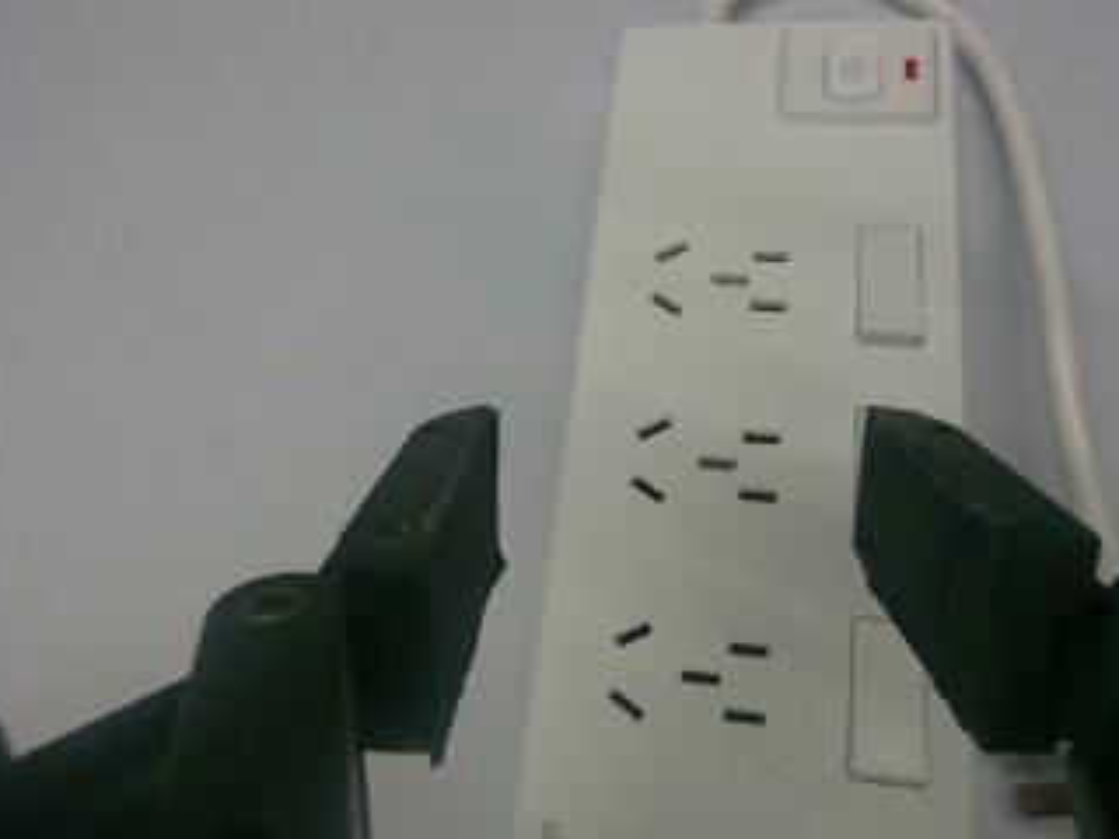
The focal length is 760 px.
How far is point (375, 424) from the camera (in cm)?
20.5
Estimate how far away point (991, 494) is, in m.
0.08
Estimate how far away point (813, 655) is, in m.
0.15
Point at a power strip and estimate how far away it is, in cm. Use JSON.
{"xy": [739, 714], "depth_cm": 14.6}
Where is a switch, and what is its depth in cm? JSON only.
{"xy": [893, 302], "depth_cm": 16.7}
